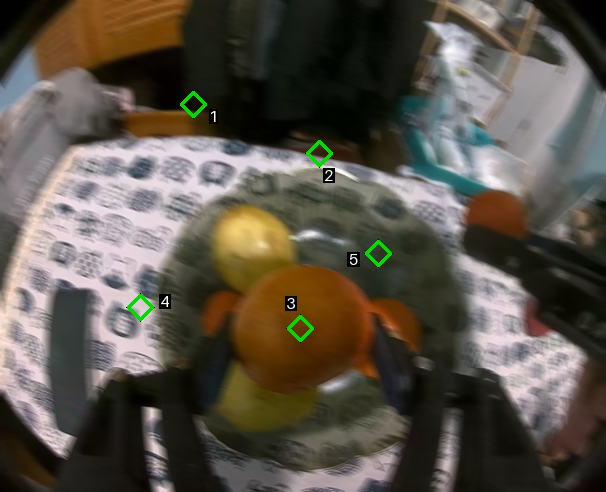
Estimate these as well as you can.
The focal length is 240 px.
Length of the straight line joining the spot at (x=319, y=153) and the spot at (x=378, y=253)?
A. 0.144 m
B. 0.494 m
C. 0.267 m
B

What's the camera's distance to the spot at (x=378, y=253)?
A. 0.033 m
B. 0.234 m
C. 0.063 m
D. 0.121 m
B

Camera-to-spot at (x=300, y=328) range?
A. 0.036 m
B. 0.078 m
B

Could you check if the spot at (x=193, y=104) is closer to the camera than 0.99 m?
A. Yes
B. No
A

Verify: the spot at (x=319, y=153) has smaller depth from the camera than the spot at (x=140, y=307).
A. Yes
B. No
B

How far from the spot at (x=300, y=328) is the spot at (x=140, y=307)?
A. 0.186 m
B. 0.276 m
A

